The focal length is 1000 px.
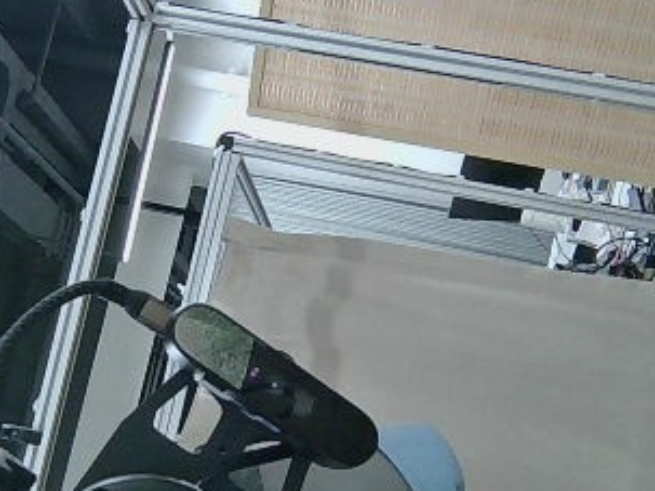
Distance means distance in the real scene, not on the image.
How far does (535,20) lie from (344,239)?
539 mm

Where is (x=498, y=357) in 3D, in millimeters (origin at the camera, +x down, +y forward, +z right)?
(217, 1932, 326)

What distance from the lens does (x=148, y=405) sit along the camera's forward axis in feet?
1.268

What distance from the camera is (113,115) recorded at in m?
1.413

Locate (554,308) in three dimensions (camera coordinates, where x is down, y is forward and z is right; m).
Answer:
(0.121, 1.938, 0.431)

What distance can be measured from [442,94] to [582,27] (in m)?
0.270

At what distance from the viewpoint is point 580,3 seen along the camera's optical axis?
1.854 metres

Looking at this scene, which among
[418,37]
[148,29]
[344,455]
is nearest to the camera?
[344,455]

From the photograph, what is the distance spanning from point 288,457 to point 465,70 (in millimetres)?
1117

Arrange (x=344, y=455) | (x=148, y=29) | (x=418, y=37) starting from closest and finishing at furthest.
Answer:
(x=344, y=455) → (x=148, y=29) → (x=418, y=37)

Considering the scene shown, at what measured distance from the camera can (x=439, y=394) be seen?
193.1cm

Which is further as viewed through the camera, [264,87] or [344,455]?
[264,87]

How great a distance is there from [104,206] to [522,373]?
917 mm

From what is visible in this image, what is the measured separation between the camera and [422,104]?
1933mm

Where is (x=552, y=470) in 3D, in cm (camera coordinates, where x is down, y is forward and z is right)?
(42.2, 187.7, 42.0)

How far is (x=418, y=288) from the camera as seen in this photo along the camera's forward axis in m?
1.986

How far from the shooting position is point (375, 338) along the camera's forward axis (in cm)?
197.2

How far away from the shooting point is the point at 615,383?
1.892m

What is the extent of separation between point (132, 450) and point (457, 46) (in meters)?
1.621

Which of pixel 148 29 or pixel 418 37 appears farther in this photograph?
pixel 418 37

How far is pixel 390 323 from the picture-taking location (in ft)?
6.484

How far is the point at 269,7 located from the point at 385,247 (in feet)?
1.689
